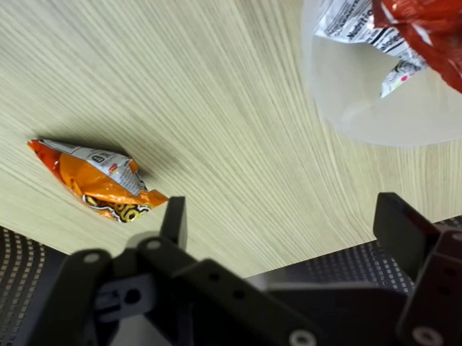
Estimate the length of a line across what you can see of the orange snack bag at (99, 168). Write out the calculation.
Physical size ≈ 5.5 cm
Opposite edges: (75, 195), (115, 152)
Size in pixels = √((115 − 75)² + (195 − 152)²) = 59 px
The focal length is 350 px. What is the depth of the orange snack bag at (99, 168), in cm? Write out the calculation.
Depth = focal length × physical size ÷ size in pixels = 350 × 5.5 ÷ 59 = 32.6 cm
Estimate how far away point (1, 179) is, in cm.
37.2
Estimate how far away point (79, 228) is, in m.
0.466
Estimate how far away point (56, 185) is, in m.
0.389
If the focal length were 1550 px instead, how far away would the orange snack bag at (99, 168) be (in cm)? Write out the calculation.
Depth = focal length × physical size ÷ size in pixels = 1550 × 5.5 ÷ 59 = 144.5 cm
